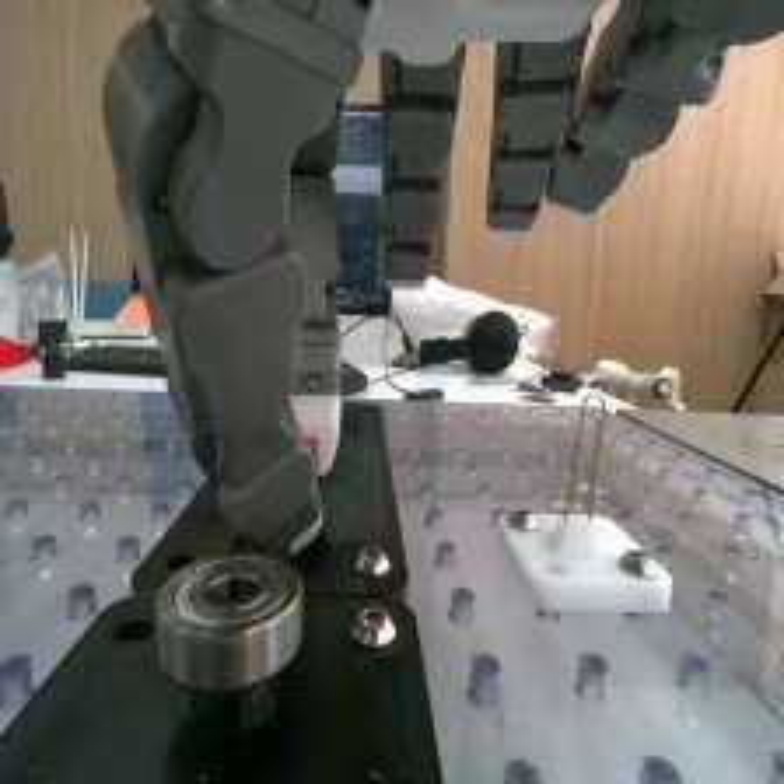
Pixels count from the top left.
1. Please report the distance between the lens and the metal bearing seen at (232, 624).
0.073 m.
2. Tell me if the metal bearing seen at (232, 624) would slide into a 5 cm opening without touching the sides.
Yep.
